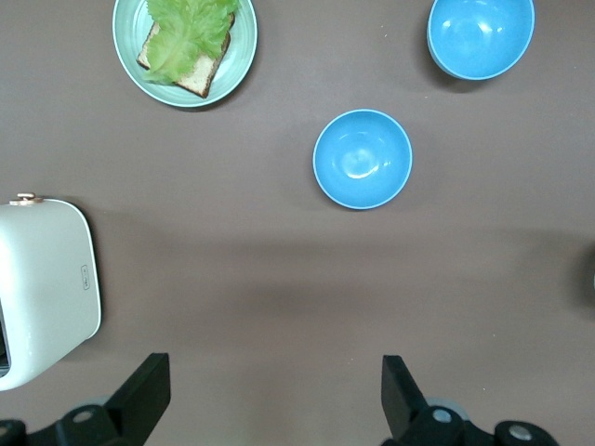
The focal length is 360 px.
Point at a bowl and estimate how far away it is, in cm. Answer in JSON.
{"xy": [363, 160], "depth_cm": 52.6}
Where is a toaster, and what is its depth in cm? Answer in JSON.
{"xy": [50, 306], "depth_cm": 45.8}
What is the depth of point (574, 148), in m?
0.527
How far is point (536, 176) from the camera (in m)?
0.536
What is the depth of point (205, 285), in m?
0.576
